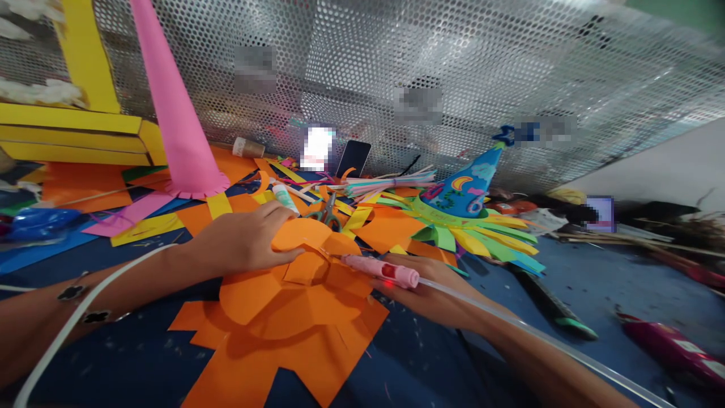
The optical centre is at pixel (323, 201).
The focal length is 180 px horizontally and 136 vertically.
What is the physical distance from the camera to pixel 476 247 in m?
0.305

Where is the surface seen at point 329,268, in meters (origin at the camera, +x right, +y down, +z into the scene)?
(0.010, 0.139, 0.275)

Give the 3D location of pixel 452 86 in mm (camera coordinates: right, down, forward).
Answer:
(767, -898, 1042)

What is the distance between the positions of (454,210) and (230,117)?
4.581ft

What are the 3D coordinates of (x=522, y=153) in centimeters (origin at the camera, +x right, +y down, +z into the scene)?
(70.0, -22.1, 61.7)

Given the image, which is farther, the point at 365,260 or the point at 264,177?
the point at 264,177

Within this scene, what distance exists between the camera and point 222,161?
0.462 meters

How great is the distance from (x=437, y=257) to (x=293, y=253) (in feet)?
0.966

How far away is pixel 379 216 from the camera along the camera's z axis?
0.377 meters

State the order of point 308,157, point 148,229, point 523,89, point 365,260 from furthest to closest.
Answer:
point 523,89, point 308,157, point 148,229, point 365,260

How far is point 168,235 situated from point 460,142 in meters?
1.552

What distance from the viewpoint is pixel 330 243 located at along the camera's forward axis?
0.307 meters

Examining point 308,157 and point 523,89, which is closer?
point 308,157

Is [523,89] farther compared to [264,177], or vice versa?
[523,89]

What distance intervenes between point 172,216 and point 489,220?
65.2 centimetres

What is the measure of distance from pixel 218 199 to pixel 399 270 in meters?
0.350

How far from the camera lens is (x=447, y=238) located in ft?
1.065

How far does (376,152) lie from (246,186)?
1047 mm

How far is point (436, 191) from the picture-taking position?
1.271 feet

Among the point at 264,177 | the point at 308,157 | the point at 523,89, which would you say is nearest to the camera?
the point at 264,177

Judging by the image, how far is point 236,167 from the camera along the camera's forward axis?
45.8 centimetres

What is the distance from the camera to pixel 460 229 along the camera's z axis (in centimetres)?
37.1

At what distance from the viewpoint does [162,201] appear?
0.322 meters
